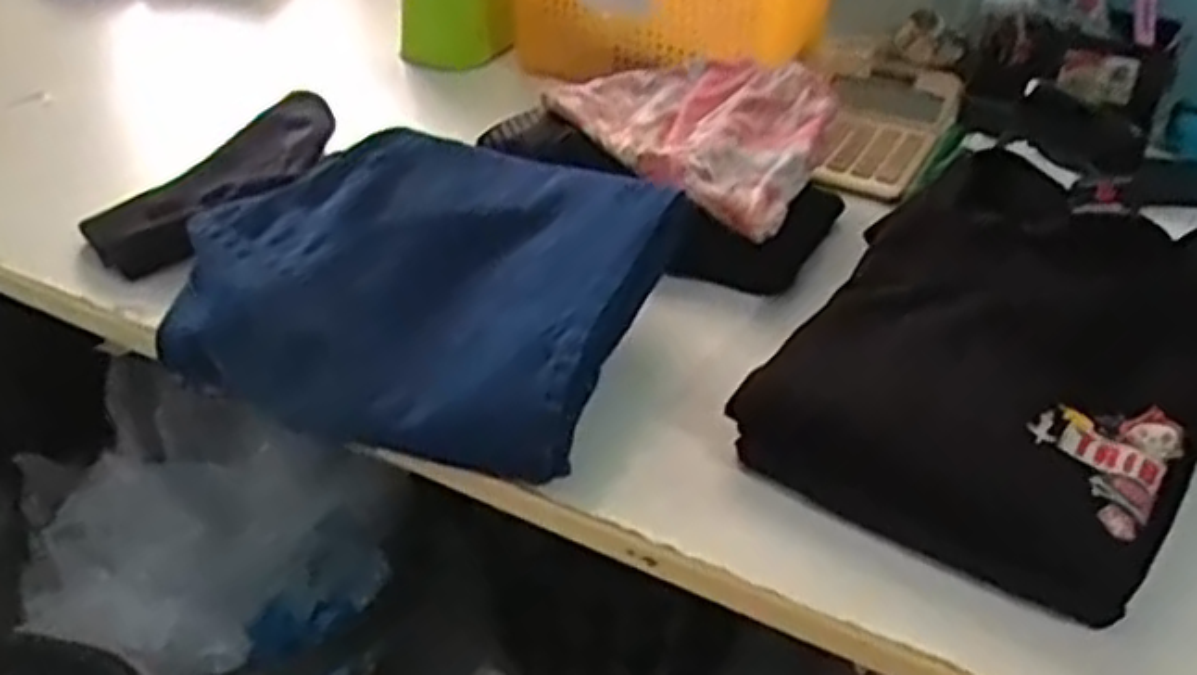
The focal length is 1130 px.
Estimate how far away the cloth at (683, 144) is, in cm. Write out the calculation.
Opposite edges: (550, 88), (783, 222)
True size ≈ 18.2 cm
Size in the image = √((783 - 550)² + (222 - 88)²) = 269 px
Distance from the camera = focal length · true size / size in the image = 1130 · 18.2 / 269 = 76.5 cm
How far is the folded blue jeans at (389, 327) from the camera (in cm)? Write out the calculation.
Opposite edges: (190, 220), (631, 324)
True size ≈ 24.9 cm
Size in the image = √((631 - 190)² + (324 - 220)²) = 453 px
Distance from the camera = focal length · true size / size in the image = 1130 · 24.9 / 453 = 62.1 cm
